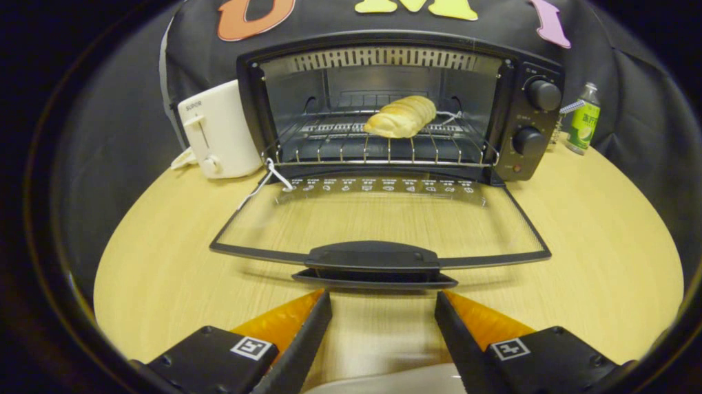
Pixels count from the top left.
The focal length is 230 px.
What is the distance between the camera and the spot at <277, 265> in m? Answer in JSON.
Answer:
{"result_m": 0.185}
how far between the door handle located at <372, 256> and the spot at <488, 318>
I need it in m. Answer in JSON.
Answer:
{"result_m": 0.078}
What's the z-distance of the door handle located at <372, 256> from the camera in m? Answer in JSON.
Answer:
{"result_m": 0.128}
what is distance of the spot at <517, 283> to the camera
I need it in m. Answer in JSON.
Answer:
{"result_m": 0.132}
